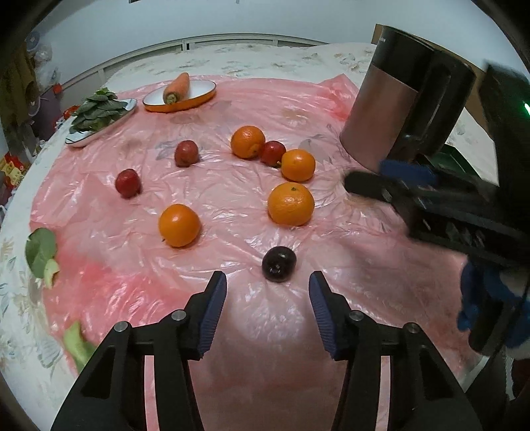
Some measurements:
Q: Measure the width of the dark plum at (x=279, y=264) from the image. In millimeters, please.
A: 26 millimeters.
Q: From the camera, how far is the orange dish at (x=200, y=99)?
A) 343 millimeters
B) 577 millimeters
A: A
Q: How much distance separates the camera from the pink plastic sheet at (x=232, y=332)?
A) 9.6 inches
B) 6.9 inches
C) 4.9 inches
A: C
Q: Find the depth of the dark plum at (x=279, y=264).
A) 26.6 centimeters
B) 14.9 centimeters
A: B
